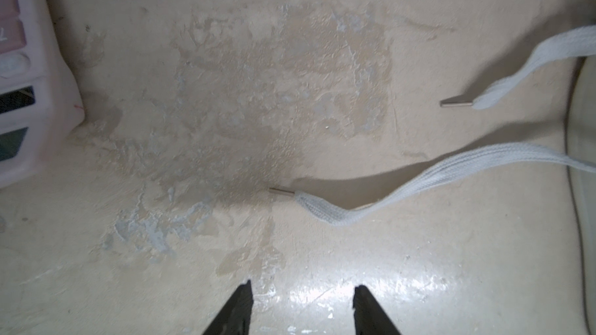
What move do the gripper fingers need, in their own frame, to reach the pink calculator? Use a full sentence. For the jaws to reach the pink calculator, they need to travel 13.4 cm left, 5.9 cm up and 5.8 cm forward.
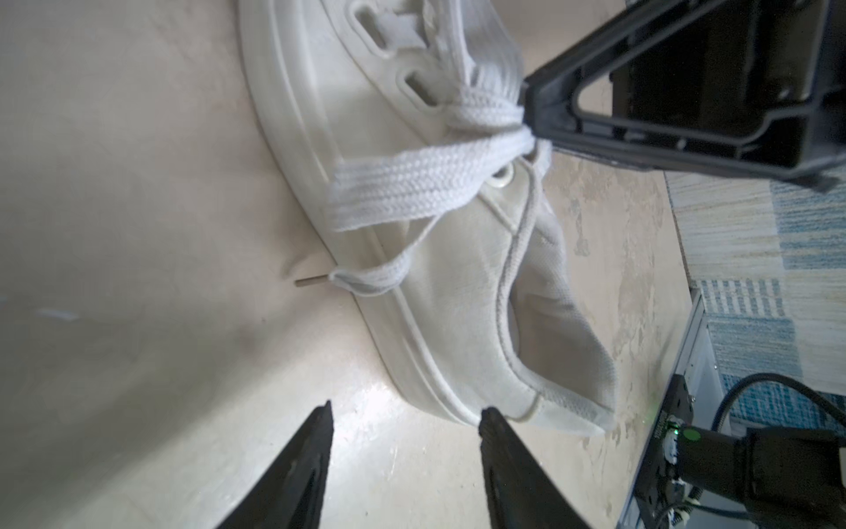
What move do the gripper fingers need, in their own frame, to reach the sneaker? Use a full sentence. For the jaws to reach the sneaker, they need to travel 0.3 cm right, 7.2 cm up and 2.6 cm forward.
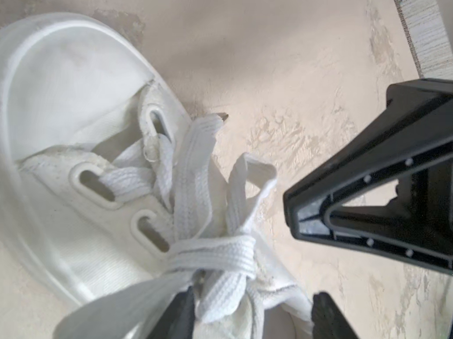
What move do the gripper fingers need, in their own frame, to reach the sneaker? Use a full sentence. For the jaws to reach the sneaker, they need to travel 6.1 cm left, 1.0 cm up and 4.3 cm forward.
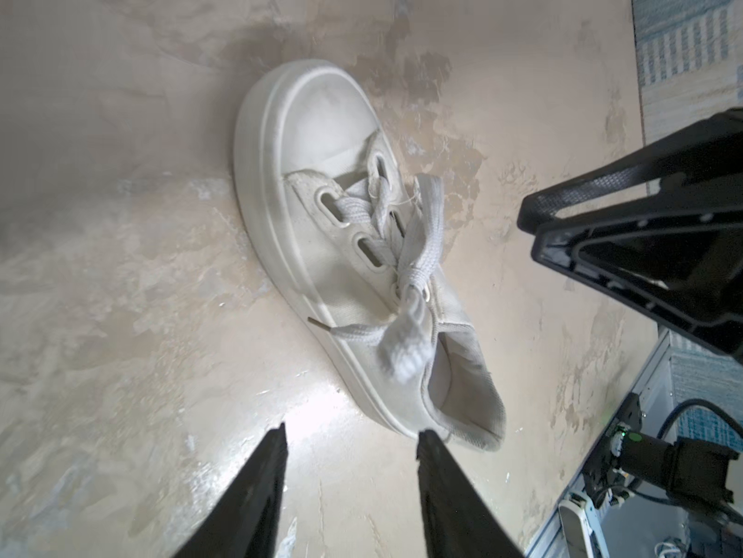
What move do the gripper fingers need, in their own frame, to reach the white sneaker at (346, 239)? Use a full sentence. For the jaws to reach the white sneaker, they need to travel 0.1 cm left, 2.5 cm up and 9.8 cm forward.
